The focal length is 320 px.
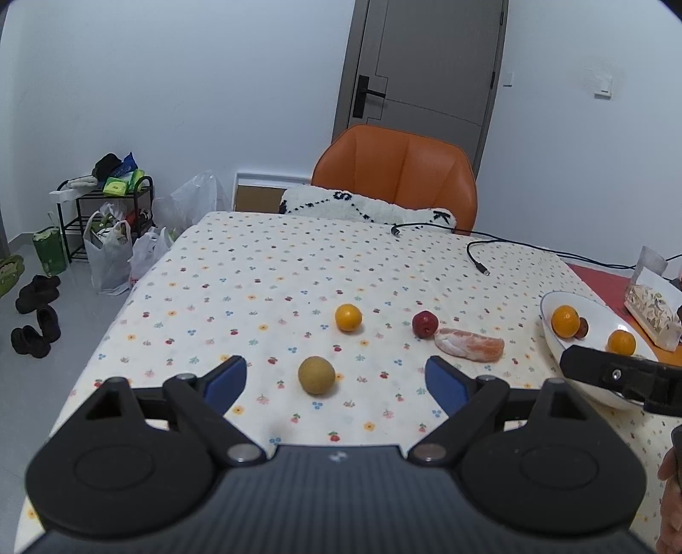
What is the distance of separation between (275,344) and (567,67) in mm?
1592

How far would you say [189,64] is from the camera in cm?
124.3

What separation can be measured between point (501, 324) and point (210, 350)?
307 mm

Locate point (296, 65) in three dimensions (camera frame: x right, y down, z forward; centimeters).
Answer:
(-21.5, -112.7, 133.8)

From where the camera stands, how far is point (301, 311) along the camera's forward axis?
0.989ft

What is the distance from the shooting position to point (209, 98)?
4.482 ft

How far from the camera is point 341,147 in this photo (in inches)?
34.21

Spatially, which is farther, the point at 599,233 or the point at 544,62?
the point at 544,62

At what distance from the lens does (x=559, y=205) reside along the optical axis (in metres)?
1.06

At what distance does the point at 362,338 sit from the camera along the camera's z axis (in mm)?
282

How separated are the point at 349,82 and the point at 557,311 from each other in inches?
60.81

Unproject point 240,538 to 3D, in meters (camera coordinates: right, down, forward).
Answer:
(-0.015, 0.039, 0.036)

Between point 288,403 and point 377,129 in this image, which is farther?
point 377,129

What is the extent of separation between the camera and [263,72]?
52.50 inches

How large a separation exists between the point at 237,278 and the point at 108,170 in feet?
5.34

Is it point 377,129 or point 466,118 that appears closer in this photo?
point 377,129

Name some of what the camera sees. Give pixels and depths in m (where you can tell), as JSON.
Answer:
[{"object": "brownish-green round fruit", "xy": [316, 375], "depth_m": 0.211}, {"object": "peeled citrus segment", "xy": [470, 344], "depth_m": 0.264}, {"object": "orange chair", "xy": [394, 174], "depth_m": 0.904}, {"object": "snack bag", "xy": [652, 306]}, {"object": "red fruit", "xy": [424, 323], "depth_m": 0.286}]

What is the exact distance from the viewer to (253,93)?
54.79 inches
